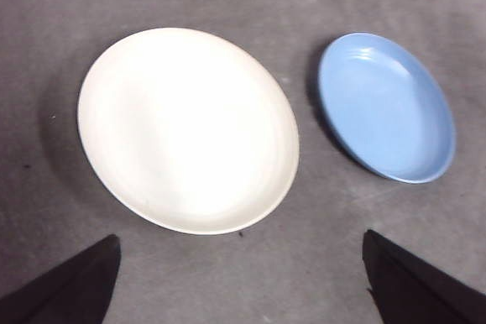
**Measure the width of the white plate at pixel column 187, row 125 from the image. Report lengths in meters.**
Approximately 0.203 m

**If I drew a straight line from the white plate at pixel column 187, row 125 to the blue plate at pixel column 389, row 113, how long would it be? Report lengths in meters.**
Approximately 0.270 m

**Which has more distance from the camera: the white plate at pixel column 187, row 125 or the blue plate at pixel column 389, row 113?**
The blue plate

